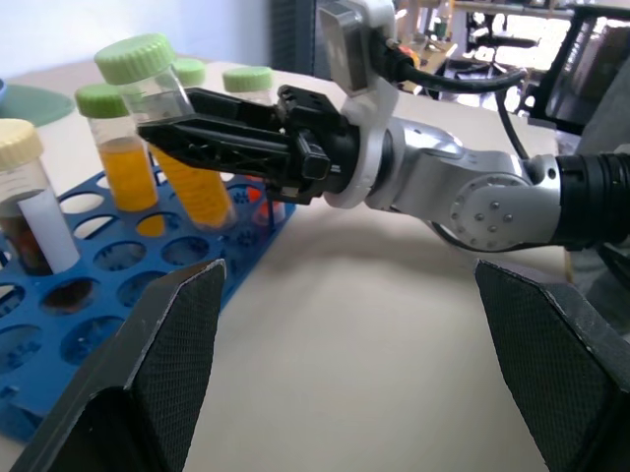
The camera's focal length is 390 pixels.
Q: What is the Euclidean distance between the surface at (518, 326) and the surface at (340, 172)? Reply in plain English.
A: Somewhere around 155 millimeters.
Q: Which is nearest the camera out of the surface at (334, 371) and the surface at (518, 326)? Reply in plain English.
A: I'd say the surface at (518, 326).
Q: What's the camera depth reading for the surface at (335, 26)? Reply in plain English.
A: Roughly 181 millimeters from the viewpoint.
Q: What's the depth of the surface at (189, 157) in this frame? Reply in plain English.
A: Looks like 191 millimeters.
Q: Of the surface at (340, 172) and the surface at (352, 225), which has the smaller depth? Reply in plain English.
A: The surface at (340, 172) is closer to the camera.
